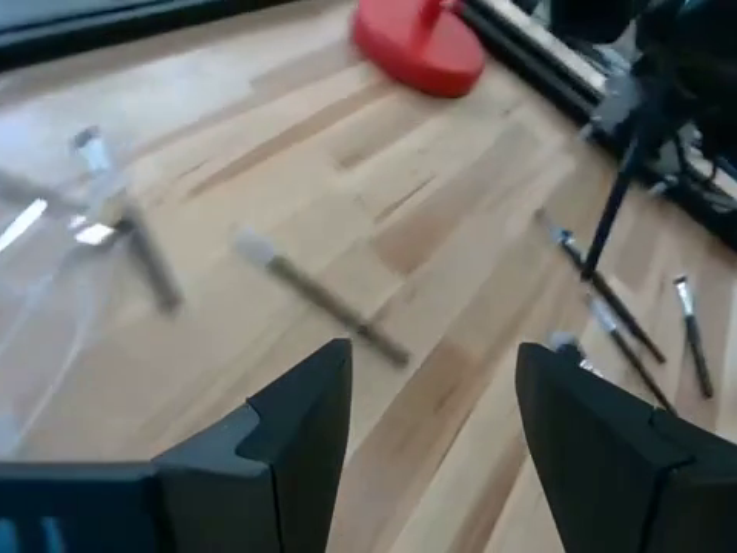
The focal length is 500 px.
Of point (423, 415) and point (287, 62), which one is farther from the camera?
point (287, 62)

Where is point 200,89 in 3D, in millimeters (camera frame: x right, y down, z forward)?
(-127, -141, 385)

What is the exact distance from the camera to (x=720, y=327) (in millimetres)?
458

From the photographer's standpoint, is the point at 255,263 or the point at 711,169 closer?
the point at 255,263

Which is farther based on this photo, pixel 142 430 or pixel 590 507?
pixel 142 430

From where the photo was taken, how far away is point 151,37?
39.8 cm

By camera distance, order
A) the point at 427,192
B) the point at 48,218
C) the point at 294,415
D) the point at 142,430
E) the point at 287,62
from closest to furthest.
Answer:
the point at 294,415 < the point at 142,430 < the point at 48,218 < the point at 427,192 < the point at 287,62

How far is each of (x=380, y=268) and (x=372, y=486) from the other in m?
0.15

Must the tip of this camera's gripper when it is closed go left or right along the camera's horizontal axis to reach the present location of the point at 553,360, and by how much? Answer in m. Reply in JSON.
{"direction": "right", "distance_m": 0.019}

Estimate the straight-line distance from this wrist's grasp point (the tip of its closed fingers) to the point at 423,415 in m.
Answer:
0.20

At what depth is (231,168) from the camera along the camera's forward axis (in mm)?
352

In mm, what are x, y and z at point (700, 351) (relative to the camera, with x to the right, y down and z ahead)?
(296, 66, 422)

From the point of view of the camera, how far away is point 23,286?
10.19 inches

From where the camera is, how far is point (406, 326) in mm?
329

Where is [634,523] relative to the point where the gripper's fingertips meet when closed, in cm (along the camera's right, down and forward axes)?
(1.8, 1.3, -4.6)

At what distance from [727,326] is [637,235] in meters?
0.12

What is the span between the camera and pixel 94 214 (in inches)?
11.60

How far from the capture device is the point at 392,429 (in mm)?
285

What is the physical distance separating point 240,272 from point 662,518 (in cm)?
27.6

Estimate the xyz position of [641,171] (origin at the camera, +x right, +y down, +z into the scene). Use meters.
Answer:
(0.319, -0.123, 0.561)

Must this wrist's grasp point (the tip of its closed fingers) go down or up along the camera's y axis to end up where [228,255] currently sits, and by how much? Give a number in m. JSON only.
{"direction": "up", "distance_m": 0.033}

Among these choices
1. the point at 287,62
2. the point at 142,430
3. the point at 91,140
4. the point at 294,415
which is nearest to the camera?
the point at 294,415

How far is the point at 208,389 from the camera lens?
26.2cm

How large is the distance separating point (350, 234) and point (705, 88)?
430mm

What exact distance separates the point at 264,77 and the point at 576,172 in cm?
32.9

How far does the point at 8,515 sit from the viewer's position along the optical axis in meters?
0.04

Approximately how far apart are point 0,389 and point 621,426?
10.19 inches
